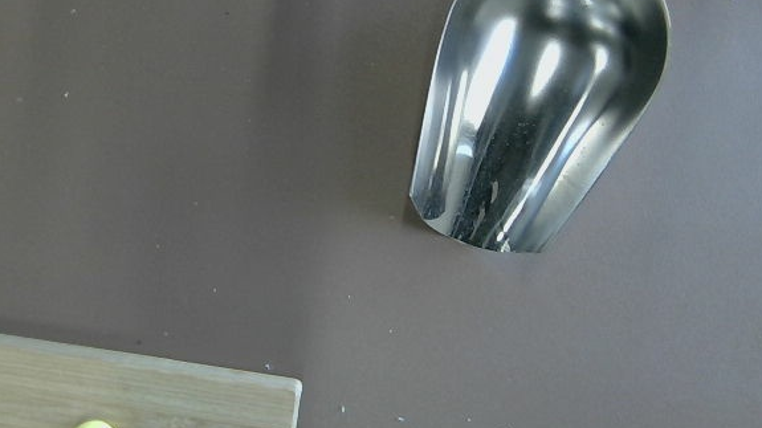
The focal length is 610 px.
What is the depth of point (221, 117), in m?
0.310
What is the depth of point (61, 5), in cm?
31.2
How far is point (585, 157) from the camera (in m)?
0.279
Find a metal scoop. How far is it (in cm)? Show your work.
Position in the image: (537, 105)
Opposite edges: (450, 12), (662, 68)
Size in the image = sqrt((662 - 450)**2 + (68 - 12)**2) = 219 px
Actual size ~ 9.5 cm
Distance from the camera = focal length * actual size / size in the image = 610 * 9.5 / 219 = 26.5 cm
